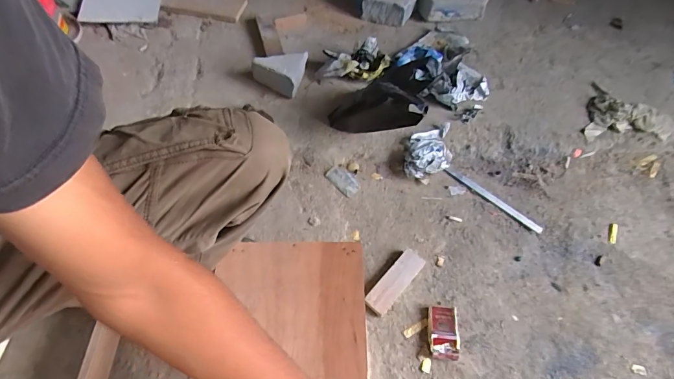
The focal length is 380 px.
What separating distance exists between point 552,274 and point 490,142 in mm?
360

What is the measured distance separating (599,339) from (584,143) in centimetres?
51.7

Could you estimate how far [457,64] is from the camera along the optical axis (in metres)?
1.094

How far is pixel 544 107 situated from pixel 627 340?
633 millimetres

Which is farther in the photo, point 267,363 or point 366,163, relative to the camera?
point 366,163

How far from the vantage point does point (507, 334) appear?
2.483 feet

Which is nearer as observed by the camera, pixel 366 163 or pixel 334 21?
pixel 366 163

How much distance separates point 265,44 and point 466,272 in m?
0.826

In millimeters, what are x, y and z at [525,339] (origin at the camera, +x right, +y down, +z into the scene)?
(378, 300, 755)

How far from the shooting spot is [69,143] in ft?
0.690

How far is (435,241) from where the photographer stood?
2.810ft

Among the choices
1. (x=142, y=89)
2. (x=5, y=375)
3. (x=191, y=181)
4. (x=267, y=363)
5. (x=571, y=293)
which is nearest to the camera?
(x=267, y=363)

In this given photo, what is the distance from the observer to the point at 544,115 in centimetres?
107.2

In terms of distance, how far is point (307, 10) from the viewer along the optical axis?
4.117ft

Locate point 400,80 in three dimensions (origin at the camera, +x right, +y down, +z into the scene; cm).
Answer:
(15.2, -25.8, 89.8)

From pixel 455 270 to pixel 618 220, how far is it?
0.456 m

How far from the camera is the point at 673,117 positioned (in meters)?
1.084

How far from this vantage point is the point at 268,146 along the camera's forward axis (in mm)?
415

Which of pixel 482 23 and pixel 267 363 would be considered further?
pixel 482 23

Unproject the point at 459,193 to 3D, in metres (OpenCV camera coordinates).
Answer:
(0.304, 0.009, 0.935)

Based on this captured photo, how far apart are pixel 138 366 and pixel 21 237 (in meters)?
0.571

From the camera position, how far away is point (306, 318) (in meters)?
0.532

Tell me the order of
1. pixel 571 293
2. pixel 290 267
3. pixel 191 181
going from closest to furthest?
1. pixel 191 181
2. pixel 290 267
3. pixel 571 293
